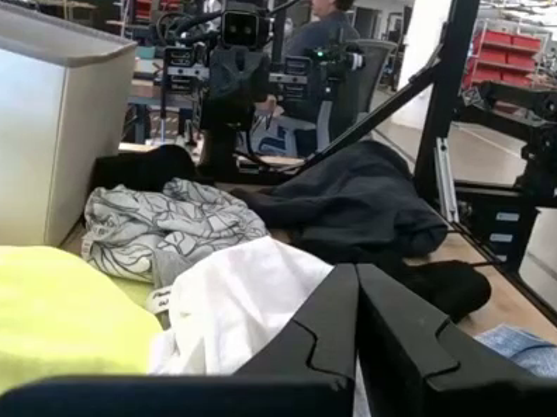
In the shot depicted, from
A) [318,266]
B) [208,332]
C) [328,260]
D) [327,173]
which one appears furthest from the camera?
[327,173]

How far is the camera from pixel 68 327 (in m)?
0.317

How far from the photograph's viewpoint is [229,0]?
55.8cm

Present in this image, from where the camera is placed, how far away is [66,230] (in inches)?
20.80

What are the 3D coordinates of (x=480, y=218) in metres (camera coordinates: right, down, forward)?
(0.392, 0.019, 0.851)

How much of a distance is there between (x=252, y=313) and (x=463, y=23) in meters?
0.628

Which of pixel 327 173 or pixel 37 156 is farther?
pixel 327 173

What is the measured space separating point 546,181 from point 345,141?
0.429 metres

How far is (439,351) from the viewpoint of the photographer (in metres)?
0.062

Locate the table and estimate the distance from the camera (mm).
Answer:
(514, 312), 475 mm

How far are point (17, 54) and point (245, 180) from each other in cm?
42.3

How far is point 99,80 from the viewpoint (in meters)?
0.515

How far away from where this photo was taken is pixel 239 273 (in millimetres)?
364

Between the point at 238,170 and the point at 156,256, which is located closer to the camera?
the point at 156,256

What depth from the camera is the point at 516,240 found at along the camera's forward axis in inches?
34.10

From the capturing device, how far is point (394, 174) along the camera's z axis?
2.310ft

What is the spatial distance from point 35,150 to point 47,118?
0.111 feet

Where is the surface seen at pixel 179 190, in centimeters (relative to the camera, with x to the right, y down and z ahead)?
(-12.0, -2.2, 57.4)
